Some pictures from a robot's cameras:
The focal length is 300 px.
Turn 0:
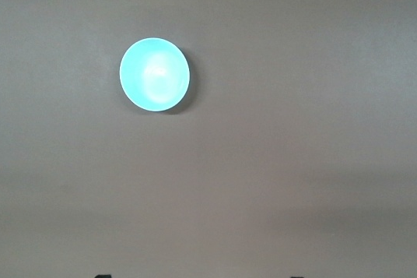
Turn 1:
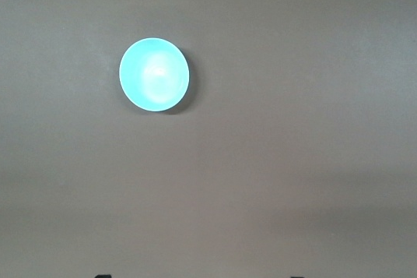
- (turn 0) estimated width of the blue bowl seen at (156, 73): 0.122 m.
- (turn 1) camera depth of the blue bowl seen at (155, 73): 0.543 m.
